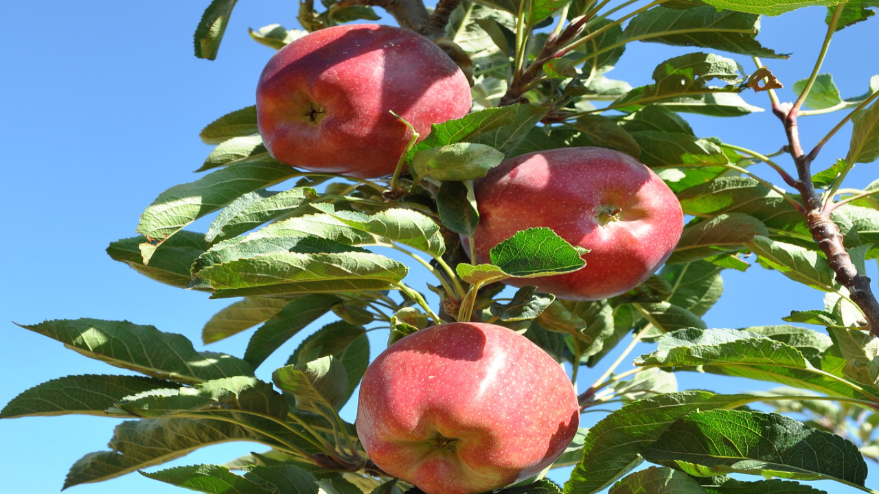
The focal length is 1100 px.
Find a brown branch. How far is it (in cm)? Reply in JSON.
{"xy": [540, 60], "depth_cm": 39.6}
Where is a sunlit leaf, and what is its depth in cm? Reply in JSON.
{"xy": [141, 350], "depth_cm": 39.4}
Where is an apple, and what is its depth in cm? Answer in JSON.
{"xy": [355, 97], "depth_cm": 36.0}
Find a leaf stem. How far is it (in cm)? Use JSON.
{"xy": [614, 364], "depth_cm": 46.9}
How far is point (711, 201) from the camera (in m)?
0.411
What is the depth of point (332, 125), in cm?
36.4
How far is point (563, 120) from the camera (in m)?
0.413
